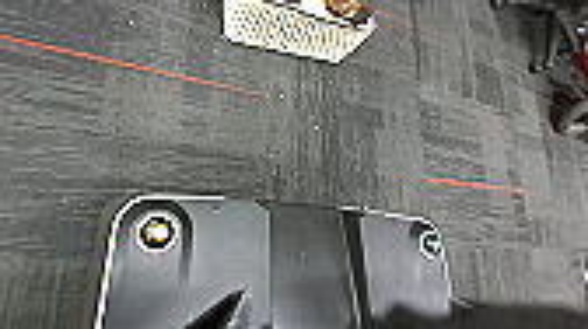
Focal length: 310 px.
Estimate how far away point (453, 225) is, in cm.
115.5
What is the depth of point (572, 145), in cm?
177.1
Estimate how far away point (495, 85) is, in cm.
148.5
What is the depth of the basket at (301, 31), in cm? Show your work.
Actual size ≈ 40.5 cm
Edges: (225, 31), (372, 31)
Apparent size = 372 - 225 = 147 px
Depth = focal length · actual size / apparent size = 310 · 40.5 / 147 = 85.4 cm
